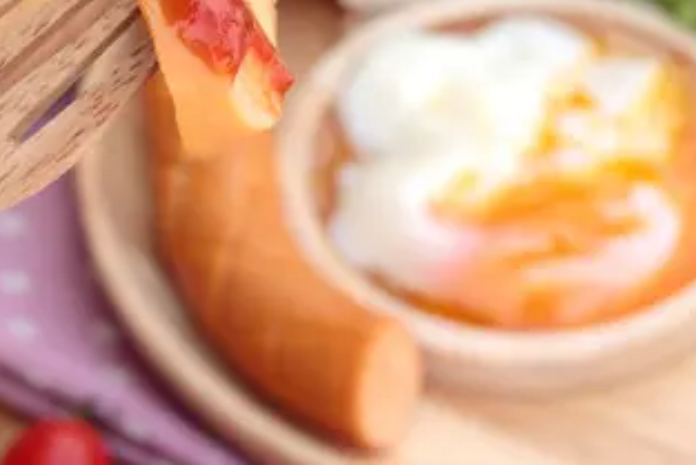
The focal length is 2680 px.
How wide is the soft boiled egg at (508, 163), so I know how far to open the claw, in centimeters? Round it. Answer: 7 centimeters, roughly.
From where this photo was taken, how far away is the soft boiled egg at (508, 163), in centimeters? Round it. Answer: 59 centimeters, roughly.
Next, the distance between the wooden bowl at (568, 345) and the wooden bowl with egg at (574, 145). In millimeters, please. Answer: My estimate is 52 millimeters.
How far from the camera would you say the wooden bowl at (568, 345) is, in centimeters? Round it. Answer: Maybe 56 centimeters.
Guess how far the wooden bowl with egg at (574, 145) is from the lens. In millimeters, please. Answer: 596 millimeters from the camera.
